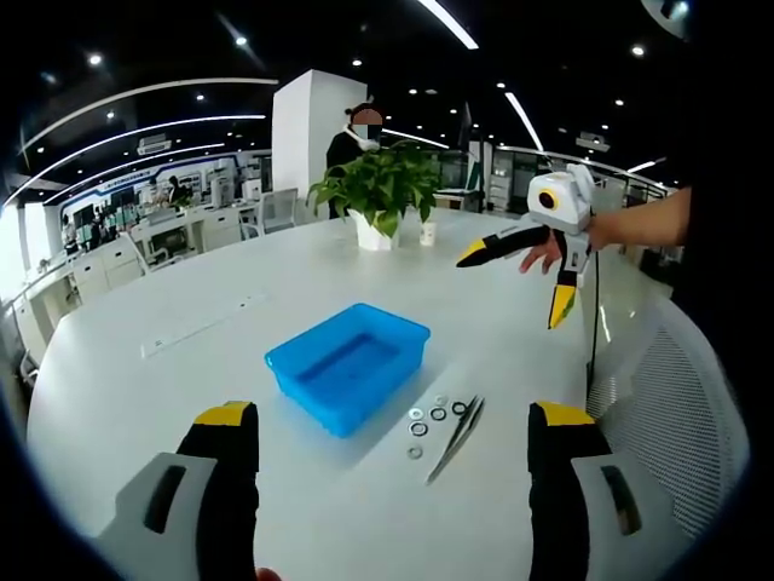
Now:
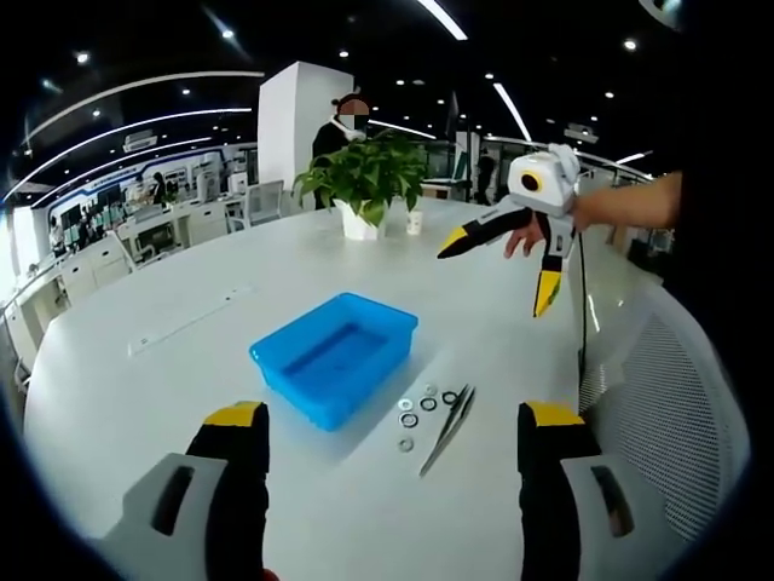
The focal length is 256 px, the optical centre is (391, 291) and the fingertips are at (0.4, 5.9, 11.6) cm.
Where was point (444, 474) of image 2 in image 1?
[452, 482]
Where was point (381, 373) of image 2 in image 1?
[393, 382]
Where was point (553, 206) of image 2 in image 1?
[569, 223]
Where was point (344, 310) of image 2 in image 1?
[358, 320]
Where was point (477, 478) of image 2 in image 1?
[484, 485]
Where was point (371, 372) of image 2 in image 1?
[384, 381]
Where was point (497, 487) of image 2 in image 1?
[505, 493]
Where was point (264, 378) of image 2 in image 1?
[278, 384]
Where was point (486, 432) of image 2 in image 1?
[495, 441]
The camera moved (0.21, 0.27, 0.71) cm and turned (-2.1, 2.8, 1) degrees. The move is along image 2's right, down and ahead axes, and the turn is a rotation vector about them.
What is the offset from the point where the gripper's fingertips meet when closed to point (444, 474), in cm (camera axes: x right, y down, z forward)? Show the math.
Same point in image 1: (452, 482)
Lens distortion: too large to triangulate
Depth ≈ 17.7 cm
Right of the camera ≈ 4.6 cm
Down from the camera ≈ 15.9 cm
From the fingertips = (right, down, depth) - fingertips = (4.6, 15.9, 17.7) - (0.4, 5.9, 11.6) = (4.2, 10.0, 6.1) cm
Between the fingers? no
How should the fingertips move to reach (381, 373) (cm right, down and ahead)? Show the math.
Same point in image 1: (393, 382)
Lens distortion: small
Without the rotation = (393, 382) rotated by (2.1, -2.8, -1) degrees = (382, 372)
Parallax in x = 382 - 381 = 1 px, too small to triangulate
Depth ≈ 26.8 cm
Right of the camera ≈ -1.1 cm
Down from the camera ≈ 8.9 cm
From the fingertips = (right, down, depth) - fingertips = (-1.1, 8.9, 26.8) - (0.4, 5.9, 11.6) = (-1.5, 3.0, 15.2) cm
Between the fingers? no
